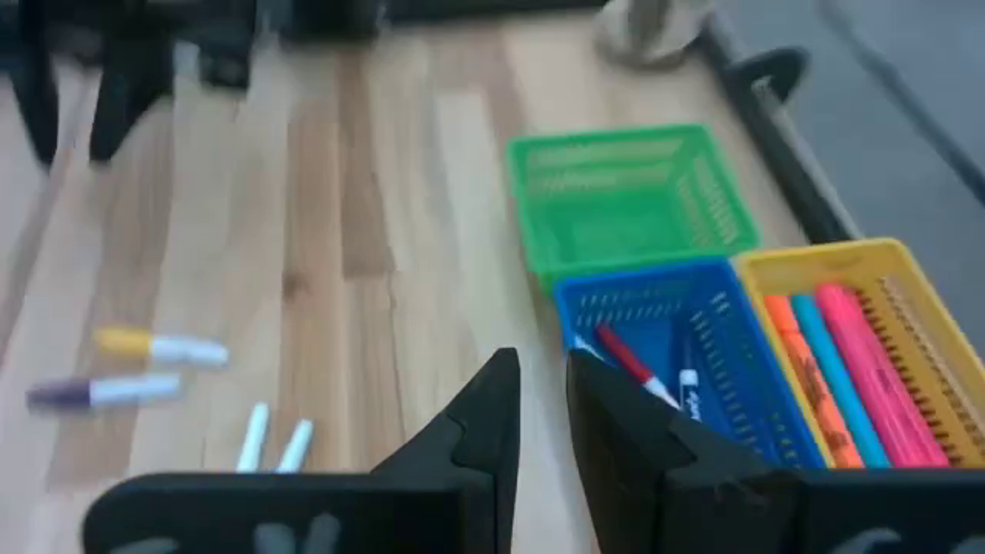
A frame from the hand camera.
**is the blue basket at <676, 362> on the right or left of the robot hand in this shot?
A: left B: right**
B

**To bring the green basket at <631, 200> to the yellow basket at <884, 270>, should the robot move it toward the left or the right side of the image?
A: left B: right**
B

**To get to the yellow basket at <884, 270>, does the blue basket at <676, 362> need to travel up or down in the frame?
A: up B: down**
A

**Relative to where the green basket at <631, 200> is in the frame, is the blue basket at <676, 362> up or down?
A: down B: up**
A

